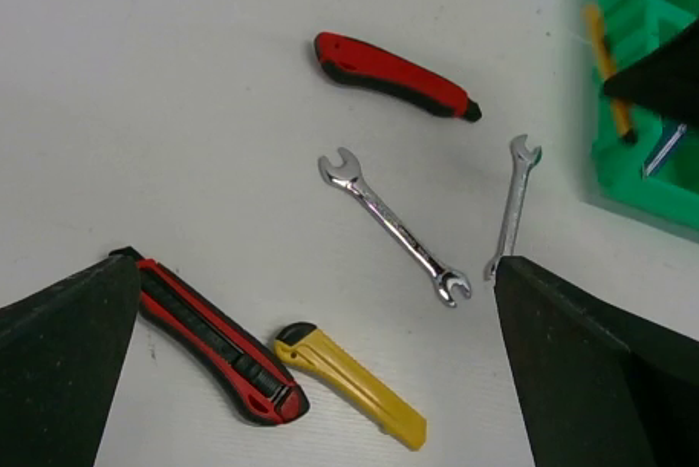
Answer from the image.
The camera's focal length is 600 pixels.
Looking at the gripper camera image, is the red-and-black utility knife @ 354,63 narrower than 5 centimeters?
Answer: yes
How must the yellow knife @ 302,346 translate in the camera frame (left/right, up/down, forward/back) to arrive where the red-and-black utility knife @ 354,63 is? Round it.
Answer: right: 4 centimeters, up: 20 centimeters, forward: 8 centimeters
